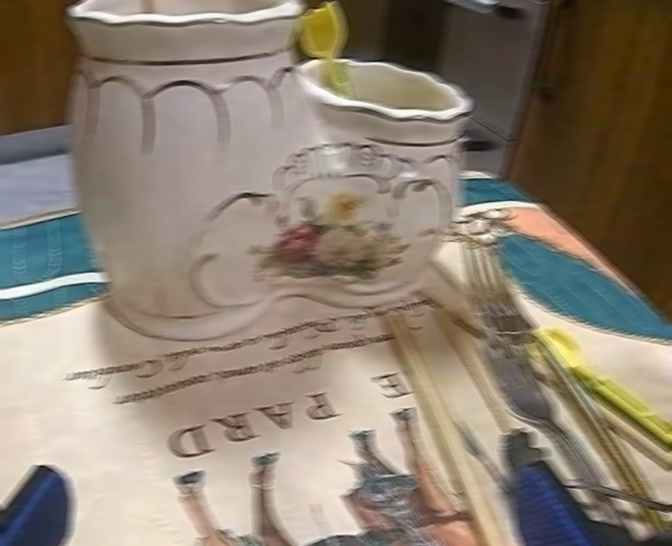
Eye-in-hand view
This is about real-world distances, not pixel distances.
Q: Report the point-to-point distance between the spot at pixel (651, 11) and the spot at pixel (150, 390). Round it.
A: It comes to 0.62 m.
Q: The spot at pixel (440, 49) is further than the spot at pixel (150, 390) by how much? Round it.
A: That's about 0.64 m.
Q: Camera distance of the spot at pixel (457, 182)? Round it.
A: The camera is 0.24 m from the spot at pixel (457, 182).
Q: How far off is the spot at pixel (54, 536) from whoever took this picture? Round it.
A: That's 0.09 m.
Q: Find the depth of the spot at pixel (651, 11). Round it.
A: That's 0.49 m.
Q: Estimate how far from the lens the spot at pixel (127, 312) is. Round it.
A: 0.22 m or so.
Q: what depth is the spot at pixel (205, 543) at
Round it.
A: The depth is 0.15 m.
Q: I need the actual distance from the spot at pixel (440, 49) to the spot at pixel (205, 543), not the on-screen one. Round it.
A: Best guess: 0.85 m.
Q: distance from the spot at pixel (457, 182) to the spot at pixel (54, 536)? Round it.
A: Best guess: 0.20 m.
